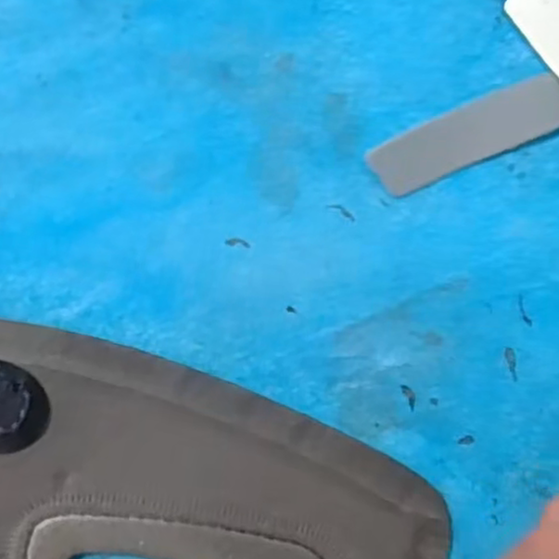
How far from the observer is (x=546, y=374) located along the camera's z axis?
16.1 cm

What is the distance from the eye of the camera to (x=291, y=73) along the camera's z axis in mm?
151

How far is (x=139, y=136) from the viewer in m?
0.150

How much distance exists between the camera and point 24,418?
14.7cm

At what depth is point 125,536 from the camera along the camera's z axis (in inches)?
6.07

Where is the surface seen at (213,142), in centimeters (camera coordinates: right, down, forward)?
(-1.5, -3.1, 15.2)

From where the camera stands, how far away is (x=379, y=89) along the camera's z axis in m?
0.154

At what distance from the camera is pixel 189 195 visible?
0.494 feet

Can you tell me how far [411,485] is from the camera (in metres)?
0.159

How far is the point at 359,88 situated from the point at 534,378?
0.258 ft

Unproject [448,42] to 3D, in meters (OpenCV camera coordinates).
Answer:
(0.039, -0.054, 0.154)

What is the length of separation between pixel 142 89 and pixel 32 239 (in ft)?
0.137

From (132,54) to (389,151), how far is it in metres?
0.062

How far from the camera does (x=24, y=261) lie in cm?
15.2

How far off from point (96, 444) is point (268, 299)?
0.049m

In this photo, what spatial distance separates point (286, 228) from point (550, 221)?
6.1 centimetres

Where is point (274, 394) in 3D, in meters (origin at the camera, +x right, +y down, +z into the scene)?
(-0.001, 0.026, 0.160)

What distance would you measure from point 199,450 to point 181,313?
0.031 meters
